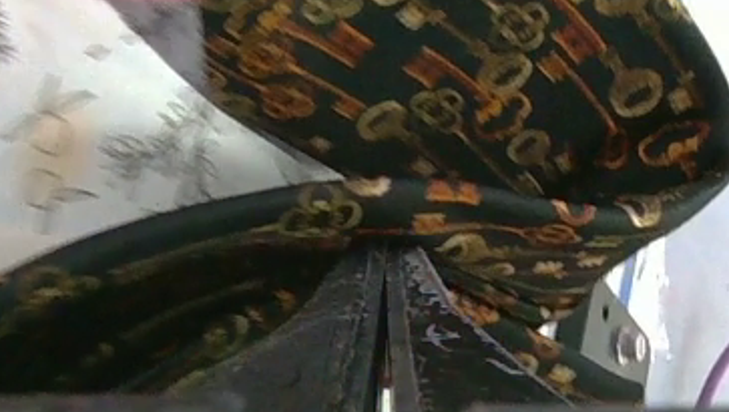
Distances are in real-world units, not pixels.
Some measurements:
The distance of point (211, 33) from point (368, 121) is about 3.8 centimeters.
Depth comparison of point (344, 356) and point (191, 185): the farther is point (191, 185).
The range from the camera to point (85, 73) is 14.7 centimeters.
